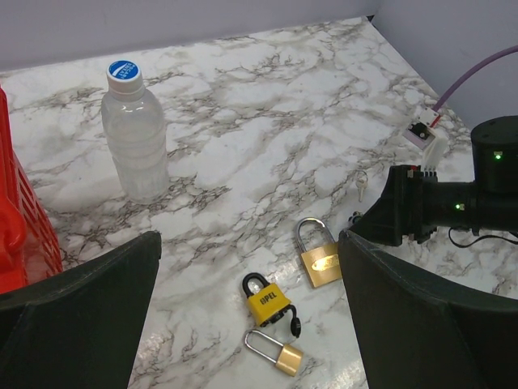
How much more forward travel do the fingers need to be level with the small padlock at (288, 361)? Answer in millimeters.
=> 11 millimetres
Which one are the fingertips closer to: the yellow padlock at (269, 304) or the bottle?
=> the bottle
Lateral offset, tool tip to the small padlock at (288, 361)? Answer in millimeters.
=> 39 millimetres right
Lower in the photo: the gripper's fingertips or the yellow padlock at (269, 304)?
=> the yellow padlock at (269, 304)
